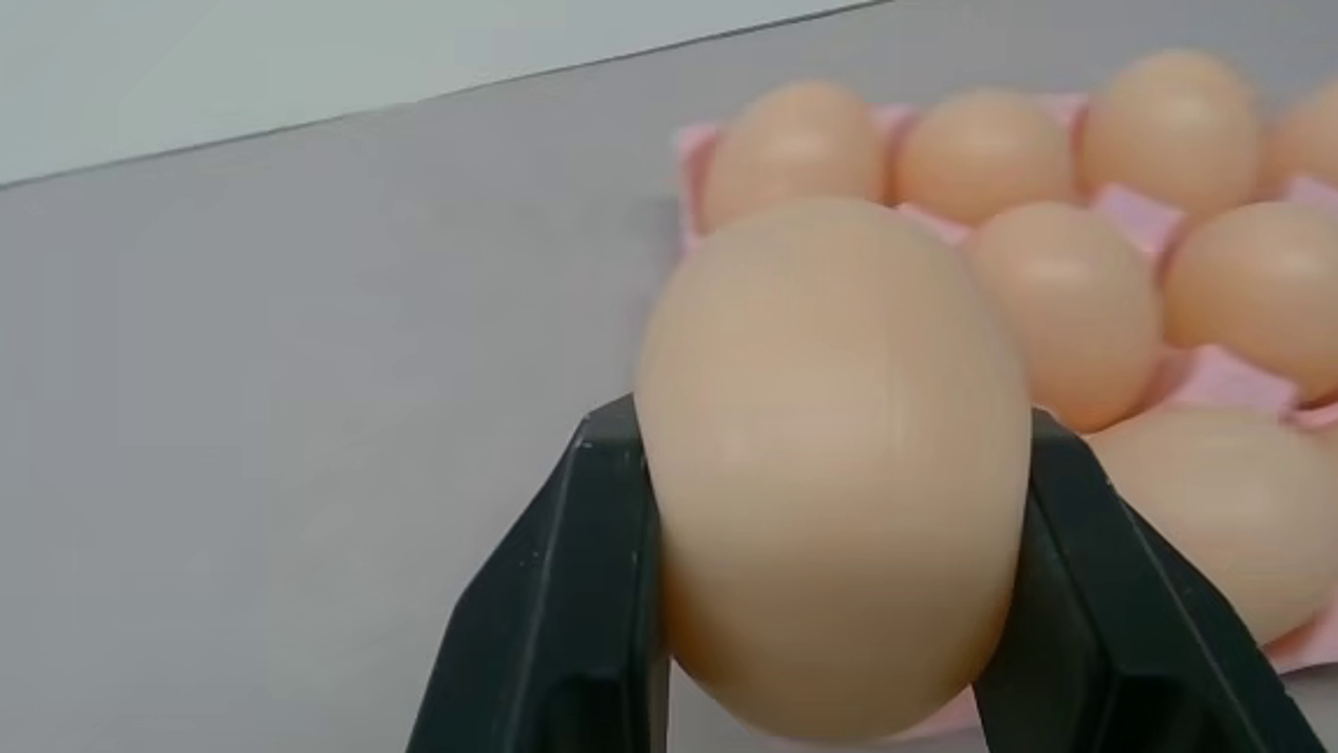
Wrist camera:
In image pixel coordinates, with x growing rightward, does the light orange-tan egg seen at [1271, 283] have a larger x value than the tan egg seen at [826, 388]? Yes
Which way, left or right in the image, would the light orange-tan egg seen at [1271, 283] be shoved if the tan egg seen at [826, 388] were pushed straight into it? Right
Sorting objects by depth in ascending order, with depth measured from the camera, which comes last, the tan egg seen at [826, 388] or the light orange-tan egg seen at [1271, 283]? The light orange-tan egg
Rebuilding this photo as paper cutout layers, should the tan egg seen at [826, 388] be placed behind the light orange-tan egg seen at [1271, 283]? No
